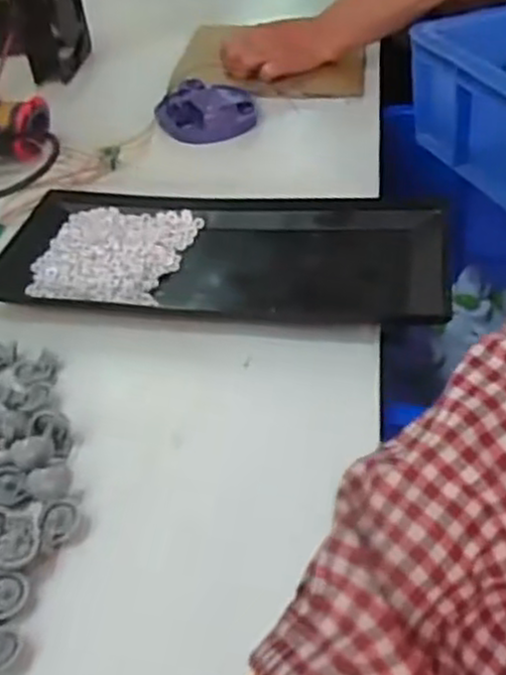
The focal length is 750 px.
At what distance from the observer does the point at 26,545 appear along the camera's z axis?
0.41 m

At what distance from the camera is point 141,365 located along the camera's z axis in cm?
53.8

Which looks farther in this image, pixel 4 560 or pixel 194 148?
pixel 194 148

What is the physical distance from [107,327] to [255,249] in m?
0.14

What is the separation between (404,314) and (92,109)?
56.3cm

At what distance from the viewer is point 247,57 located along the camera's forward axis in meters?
0.85

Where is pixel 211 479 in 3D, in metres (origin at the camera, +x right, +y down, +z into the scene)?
(-0.025, 0.086, 0.466)

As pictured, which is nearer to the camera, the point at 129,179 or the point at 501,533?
the point at 501,533

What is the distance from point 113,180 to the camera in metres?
0.72

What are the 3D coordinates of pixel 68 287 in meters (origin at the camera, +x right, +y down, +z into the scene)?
(-0.140, -0.038, 0.582)

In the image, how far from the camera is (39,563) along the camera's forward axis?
0.42 metres

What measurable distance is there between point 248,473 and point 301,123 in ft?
1.44

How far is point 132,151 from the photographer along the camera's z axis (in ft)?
2.49

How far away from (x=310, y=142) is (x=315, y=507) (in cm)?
42.5

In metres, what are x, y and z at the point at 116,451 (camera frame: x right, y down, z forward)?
(-0.084, 0.071, 0.477)

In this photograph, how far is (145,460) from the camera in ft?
1.55

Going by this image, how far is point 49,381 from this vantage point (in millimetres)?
519

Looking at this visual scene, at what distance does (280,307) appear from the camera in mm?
550

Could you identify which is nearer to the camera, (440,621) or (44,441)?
(440,621)

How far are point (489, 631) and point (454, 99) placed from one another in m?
0.50

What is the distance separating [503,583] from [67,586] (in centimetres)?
23.4

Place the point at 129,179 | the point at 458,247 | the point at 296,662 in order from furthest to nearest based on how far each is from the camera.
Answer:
the point at 458,247 → the point at 129,179 → the point at 296,662

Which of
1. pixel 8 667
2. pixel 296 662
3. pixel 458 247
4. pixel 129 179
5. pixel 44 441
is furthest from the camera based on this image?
pixel 458 247
